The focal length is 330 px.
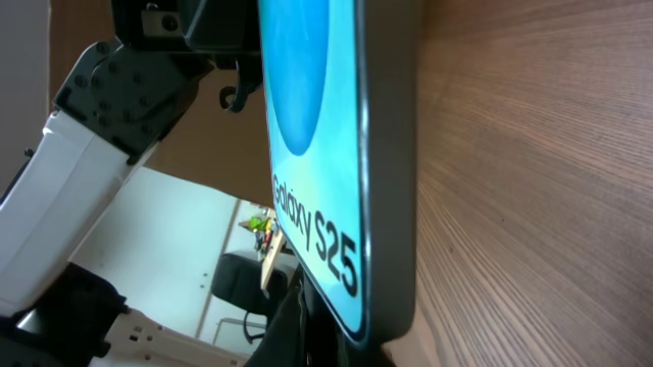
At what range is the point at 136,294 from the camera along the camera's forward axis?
274.3 centimetres

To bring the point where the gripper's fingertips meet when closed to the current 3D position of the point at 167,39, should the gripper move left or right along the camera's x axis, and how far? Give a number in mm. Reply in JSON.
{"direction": "left", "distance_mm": 62}

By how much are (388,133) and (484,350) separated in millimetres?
364

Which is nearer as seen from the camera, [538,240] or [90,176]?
[90,176]

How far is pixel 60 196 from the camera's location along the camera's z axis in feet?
0.73

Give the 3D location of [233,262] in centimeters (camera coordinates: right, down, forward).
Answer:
(-71.2, 63.2, 261.4)

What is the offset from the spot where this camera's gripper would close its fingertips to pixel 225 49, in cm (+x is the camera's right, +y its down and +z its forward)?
(-3.5, -8.3, 2.5)

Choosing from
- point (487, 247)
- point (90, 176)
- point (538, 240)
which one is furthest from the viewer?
point (487, 247)

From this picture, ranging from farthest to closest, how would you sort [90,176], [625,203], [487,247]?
[487,247]
[625,203]
[90,176]

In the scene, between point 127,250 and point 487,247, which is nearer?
point 487,247

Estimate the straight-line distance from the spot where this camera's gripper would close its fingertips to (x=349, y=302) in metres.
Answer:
0.05

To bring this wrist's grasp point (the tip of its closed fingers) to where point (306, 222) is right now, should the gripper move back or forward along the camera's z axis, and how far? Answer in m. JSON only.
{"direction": "back", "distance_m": 0.029}

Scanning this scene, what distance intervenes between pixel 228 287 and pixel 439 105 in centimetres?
247.8

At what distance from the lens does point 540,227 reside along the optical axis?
0.30 meters

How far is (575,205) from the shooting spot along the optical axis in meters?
0.28

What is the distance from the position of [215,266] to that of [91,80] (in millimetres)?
2765

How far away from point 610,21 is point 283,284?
244.4 centimetres

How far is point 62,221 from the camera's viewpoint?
0.23 metres

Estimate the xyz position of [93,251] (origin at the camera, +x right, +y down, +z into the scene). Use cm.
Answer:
(-179.7, 53.7, 256.3)

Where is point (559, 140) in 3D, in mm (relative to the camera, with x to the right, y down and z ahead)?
(223, -40, 309)

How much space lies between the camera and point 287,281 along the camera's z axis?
2.50 meters

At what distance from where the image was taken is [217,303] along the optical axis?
2.88 meters

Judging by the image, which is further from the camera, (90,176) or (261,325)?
(261,325)

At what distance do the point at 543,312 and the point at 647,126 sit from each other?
0.16 m

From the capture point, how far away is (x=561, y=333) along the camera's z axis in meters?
0.26

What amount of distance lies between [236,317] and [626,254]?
3.06 meters

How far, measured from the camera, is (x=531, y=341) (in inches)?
11.03
